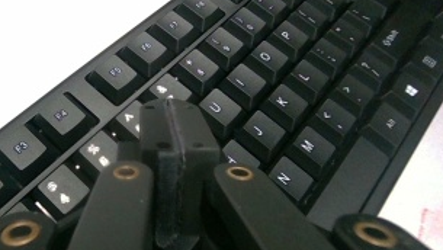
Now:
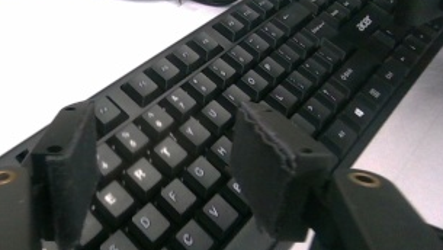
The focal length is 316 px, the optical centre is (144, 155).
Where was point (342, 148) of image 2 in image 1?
[392, 144]
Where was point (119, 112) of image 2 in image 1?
[84, 115]
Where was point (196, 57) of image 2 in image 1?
[189, 27]
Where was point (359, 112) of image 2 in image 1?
[411, 90]
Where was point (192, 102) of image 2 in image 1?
[186, 93]
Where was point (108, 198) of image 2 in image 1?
hidden
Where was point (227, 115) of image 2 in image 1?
[235, 109]
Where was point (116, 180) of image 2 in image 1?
hidden
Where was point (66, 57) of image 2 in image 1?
[15, 38]
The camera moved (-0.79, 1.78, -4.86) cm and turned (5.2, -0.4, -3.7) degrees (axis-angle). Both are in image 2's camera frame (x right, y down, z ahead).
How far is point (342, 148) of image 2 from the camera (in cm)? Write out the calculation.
In image 1: (392, 144)
Lens distortion: small
With the camera's turn undone = (392, 144) rotated by (-5.2, 0.4, 3.7) degrees = (396, 189)
Shift in x = 396 - 342 = 54 px
Pixels from centre = 396 - 144 = 252 px
Depth = (focal length × move right - pixels from centre × move ahead) / shift = (316 × (-0.79) - 252 × (-4.86)) / 54 = (-249.64 - (-1224.72)) / 54 = 975.08 / 54 = 18.1 cm
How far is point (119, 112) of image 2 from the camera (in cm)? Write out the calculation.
In image 1: (84, 115)
Lens distortion: small
With the camera's turn undone = (84, 115) rotated by (-5.2, 0.4, 3.7) degrees = (89, 140)
Shift in x = 89 - 119 = -30 px
Pixels from centre = 89 - 144 = -55 px
Depth = (focal length × move right - pixels from centre × move ahead) / shift = (316 × (-0.79) - (-55) × (-4.86)) / (-30) = (-249.64 - 267.3) / (-30) = -516.94 / (-30) = 17.2 cm
